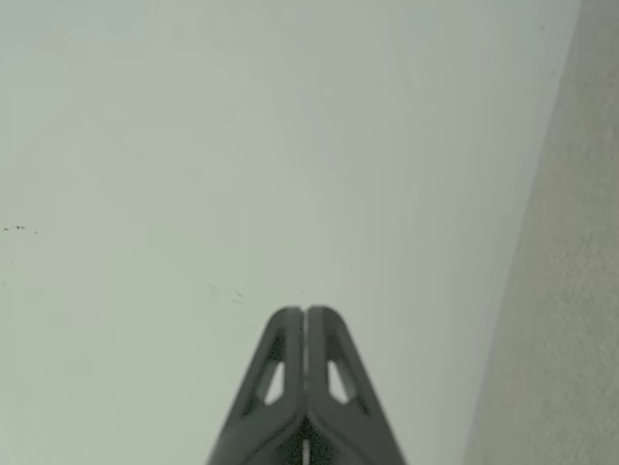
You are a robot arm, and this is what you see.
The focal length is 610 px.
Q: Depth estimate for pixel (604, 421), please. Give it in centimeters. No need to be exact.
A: 25cm.
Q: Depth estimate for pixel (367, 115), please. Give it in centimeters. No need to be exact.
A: 52cm.
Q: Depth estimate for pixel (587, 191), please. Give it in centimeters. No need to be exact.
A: 28cm.
